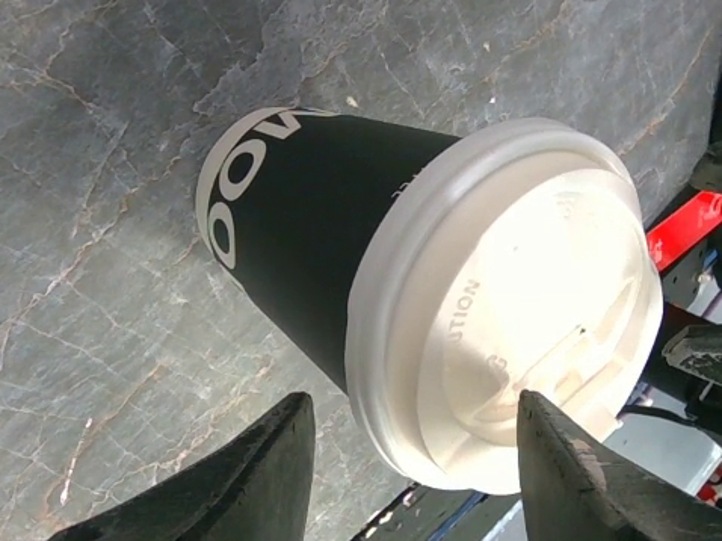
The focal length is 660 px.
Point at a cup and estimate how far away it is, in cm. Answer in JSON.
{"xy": [435, 253], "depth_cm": 12.0}
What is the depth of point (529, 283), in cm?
13.2
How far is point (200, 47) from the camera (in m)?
0.189
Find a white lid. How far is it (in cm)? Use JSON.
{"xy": [506, 293], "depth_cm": 12.9}
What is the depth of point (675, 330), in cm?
46.0
